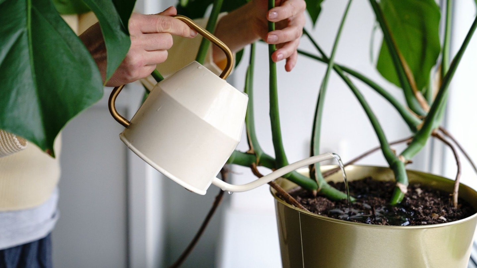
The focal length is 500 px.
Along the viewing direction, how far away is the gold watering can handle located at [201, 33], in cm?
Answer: 62.4
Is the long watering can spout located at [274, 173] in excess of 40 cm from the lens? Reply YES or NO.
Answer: YES
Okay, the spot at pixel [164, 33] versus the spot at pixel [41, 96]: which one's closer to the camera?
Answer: spot at pixel [41, 96]
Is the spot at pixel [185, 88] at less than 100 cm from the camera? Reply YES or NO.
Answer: YES
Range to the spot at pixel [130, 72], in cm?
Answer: 63.1
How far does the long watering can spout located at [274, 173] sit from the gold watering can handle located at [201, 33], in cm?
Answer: 20.9
